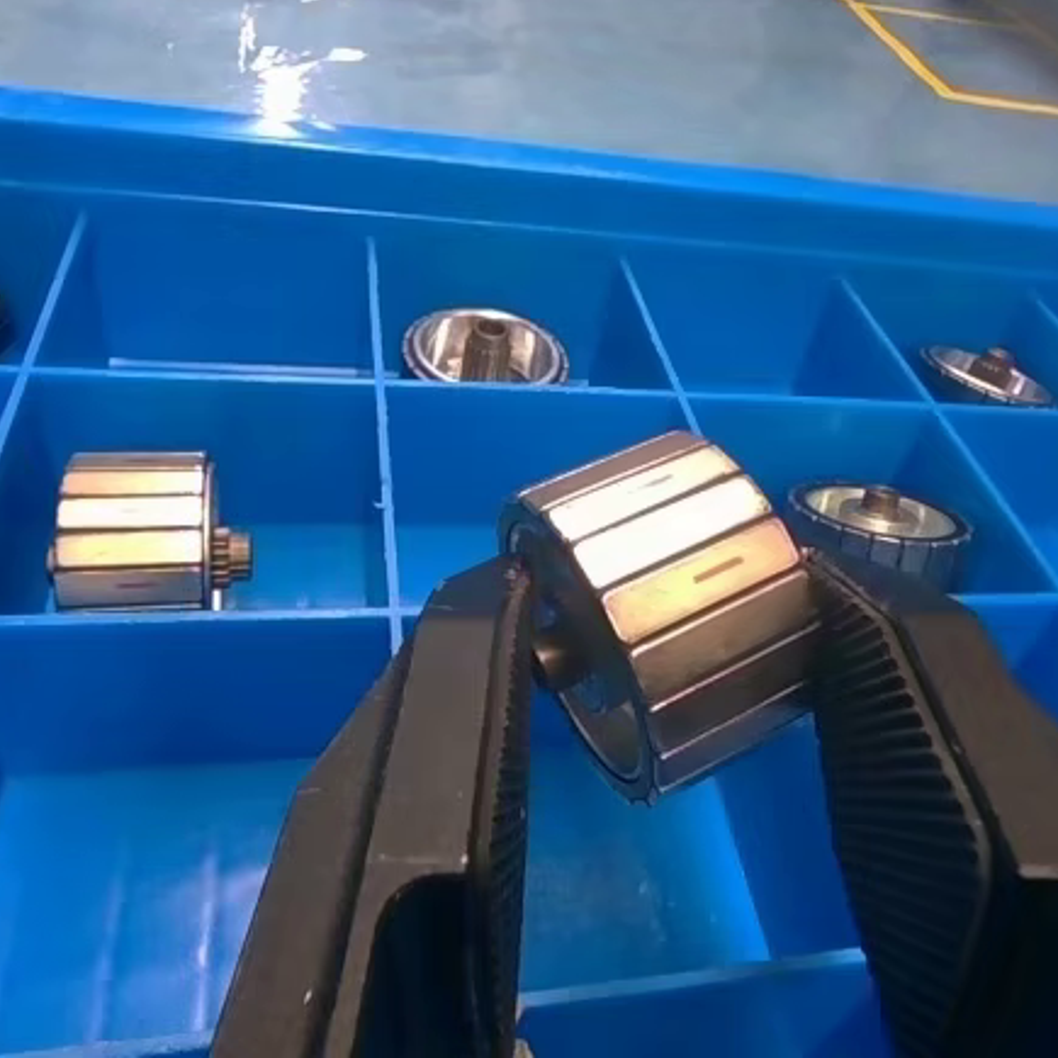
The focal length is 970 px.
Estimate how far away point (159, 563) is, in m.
0.14
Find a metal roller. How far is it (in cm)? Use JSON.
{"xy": [139, 536], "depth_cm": 14.0}
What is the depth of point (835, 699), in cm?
8.5
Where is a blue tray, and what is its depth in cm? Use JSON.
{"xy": [37, 796], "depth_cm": 13.5}
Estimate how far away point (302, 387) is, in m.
0.16
